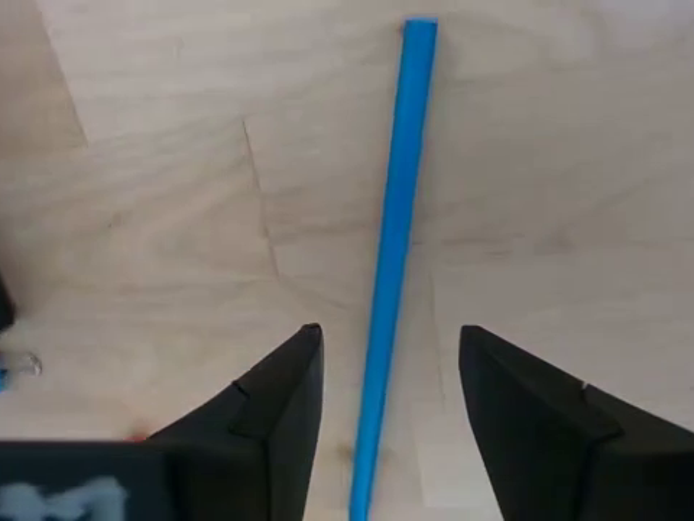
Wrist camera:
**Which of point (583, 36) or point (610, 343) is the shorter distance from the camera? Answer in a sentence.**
Point (583, 36) is the nearer one.

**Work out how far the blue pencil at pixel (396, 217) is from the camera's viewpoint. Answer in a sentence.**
The depth is 121 mm.

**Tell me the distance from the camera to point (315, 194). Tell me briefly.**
Depth: 126 mm.

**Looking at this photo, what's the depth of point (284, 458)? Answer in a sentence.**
Point (284, 458) sits about 68 mm away.

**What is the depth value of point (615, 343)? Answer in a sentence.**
The depth is 129 mm.

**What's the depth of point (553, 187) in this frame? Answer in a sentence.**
That's 115 mm.

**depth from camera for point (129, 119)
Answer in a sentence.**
It's about 125 mm away.

